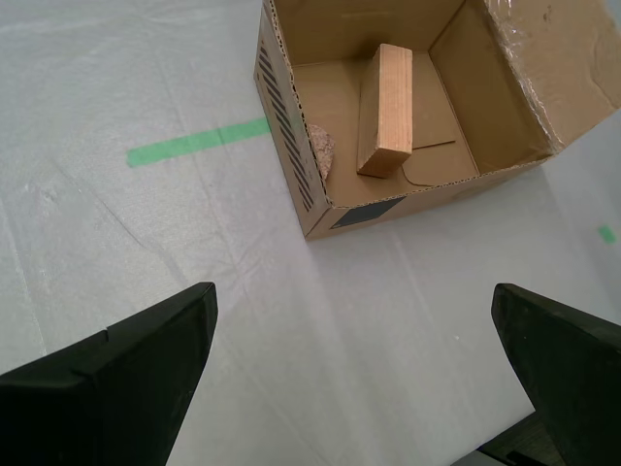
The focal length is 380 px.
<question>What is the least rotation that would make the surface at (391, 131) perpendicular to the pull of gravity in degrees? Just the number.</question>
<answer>2</answer>
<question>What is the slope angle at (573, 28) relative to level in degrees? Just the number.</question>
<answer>53</answer>
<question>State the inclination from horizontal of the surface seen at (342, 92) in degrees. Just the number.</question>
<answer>0</answer>
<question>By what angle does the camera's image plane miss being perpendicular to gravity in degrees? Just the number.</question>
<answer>19</answer>
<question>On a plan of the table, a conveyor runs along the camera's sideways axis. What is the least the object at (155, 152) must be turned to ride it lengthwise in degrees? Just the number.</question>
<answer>22</answer>
